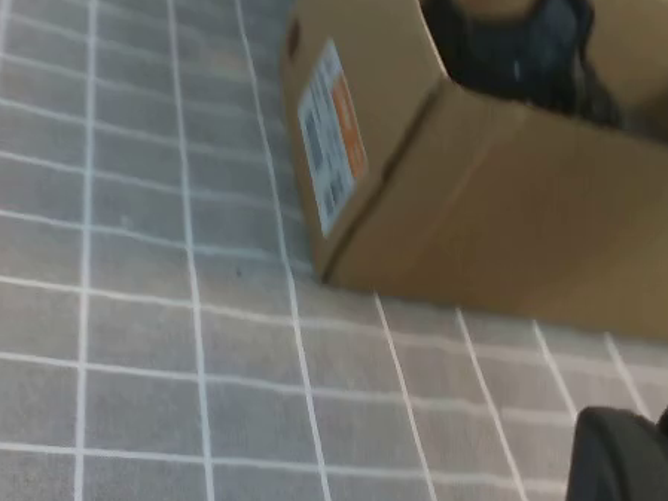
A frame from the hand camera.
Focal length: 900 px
What is the distance between the camera and the white-and-orange label @ x=331, y=139? [millimeters] Tell me briefly.
Roughly 447 mm from the viewpoint.
How far is the spot at x=334, y=238 from the box @ x=533, y=213? [millimeters] Answer in a sentence.
That's roughly 91 mm.
what's the real distance the white-and-orange label @ x=331, y=139 to the spot at x=646, y=396
[millimeters] Tell me briefly.
Just about 213 mm.
